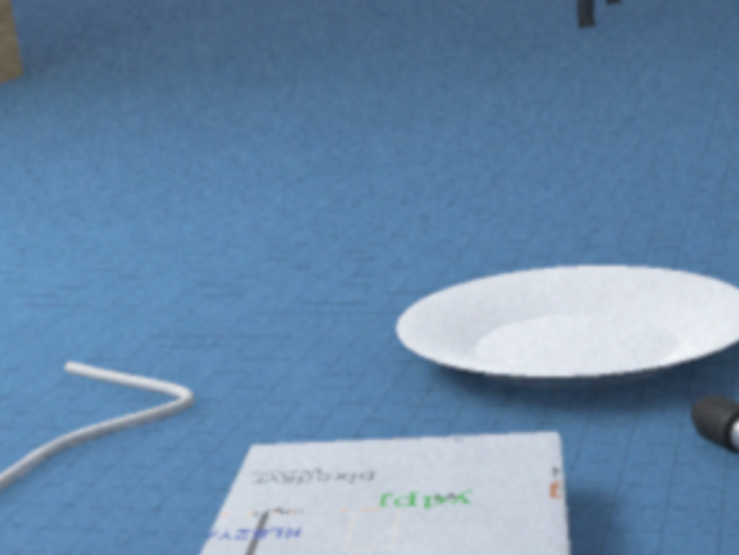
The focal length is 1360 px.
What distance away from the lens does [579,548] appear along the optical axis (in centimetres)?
47.5

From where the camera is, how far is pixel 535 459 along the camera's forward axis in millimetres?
496

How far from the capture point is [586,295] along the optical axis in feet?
2.405

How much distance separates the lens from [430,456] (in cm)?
50.7

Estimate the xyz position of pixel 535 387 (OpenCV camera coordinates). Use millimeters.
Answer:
(78, 52, 634)

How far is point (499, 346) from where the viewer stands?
68.3 centimetres

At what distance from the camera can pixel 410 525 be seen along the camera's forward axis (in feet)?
1.484

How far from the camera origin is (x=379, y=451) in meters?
0.516

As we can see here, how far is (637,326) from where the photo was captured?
2.277 ft

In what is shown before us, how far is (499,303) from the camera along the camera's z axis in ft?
2.396
